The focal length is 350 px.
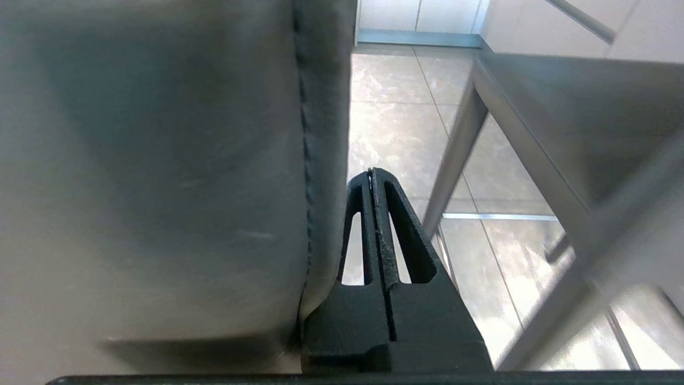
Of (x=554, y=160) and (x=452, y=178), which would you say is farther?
(x=452, y=178)

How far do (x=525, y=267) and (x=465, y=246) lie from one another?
0.17m

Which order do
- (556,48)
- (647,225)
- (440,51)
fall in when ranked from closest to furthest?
(647,225), (556,48), (440,51)

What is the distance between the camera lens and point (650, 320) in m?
0.89

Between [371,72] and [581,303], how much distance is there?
1570mm

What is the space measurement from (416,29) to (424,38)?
0.218ft

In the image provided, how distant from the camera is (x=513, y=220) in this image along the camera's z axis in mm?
1105

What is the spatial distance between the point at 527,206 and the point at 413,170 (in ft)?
1.31

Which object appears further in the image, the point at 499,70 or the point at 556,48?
the point at 556,48

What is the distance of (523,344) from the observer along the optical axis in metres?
0.45

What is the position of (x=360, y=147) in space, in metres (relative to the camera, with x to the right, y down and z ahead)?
(0.070, -0.170, 1.318)

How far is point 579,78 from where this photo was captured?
1.702 ft

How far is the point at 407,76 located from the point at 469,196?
2.724ft

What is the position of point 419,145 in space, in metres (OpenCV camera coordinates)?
(0.302, -0.186, 1.357)

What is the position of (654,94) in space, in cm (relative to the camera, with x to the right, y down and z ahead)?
(44.9, -14.0, 49.1)

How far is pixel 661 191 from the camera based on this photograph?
0.864 feet

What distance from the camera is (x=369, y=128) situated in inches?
55.63

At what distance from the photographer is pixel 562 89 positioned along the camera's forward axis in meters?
0.49

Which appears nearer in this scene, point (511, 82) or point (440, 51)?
point (511, 82)

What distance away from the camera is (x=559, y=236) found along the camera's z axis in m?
1.07

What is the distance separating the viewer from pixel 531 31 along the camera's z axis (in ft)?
5.38

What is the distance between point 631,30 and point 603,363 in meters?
0.98

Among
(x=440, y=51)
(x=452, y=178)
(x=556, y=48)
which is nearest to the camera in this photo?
(x=452, y=178)
